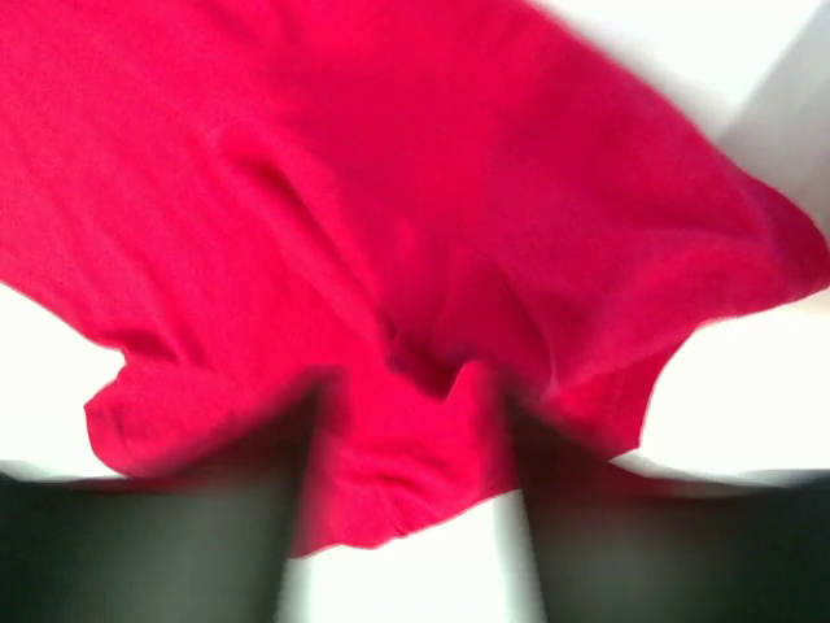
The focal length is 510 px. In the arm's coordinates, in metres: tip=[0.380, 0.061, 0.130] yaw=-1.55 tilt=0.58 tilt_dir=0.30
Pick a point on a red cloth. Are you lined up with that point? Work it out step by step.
Red cloth: at (413, 197)
Going straight down, the gripper lands at: (449, 280)
Error right in the picture ≈ -0.018 m
Error up in the picture ≈ 0.039 m
Picture right, in the arm's axes = (cos(yaw), sin(yaw)) = (cos(-1.55), sin(-1.55)) = (0.021, -1.000)
Picture up, in the arm's axes = (-sin(yaw), cos(yaw)) = (1.000, 0.021)
Move = error right * picture right + error up * picture up = -0.018 * (0.021, -1.000) + 0.039 * (1.000, 0.021) = (0.039, 0.019) m
Goal = tip + move = (0.380, 0.061) + (0.039, 0.019) = (0.419, 0.080) m
Distance to move = sqrt(0.039^2 + 0.019^2) = 0.043 m
Lined up (within 0.02 m)? 0.043 >= 0.02, so no
